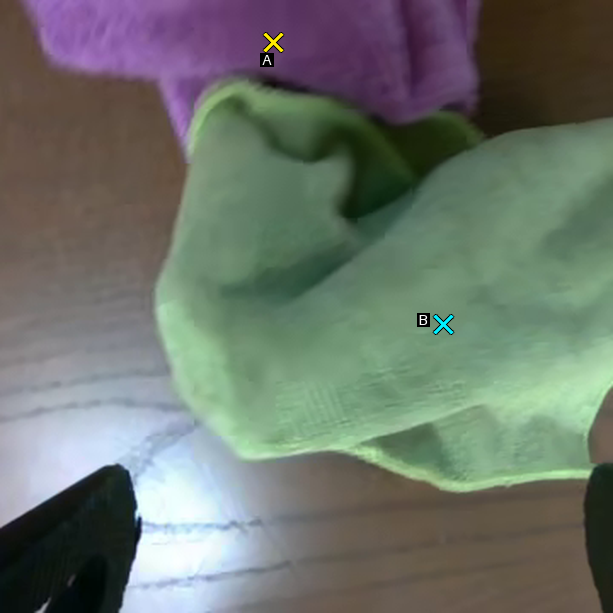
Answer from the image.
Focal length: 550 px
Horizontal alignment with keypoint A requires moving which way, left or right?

Looks like left.

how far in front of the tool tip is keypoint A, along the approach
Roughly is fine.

0.10 m more.

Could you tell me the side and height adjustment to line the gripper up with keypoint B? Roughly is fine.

About 0.02 m right and 0.01 m up.

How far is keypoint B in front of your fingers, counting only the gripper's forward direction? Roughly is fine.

About 0.06 m along the axis.

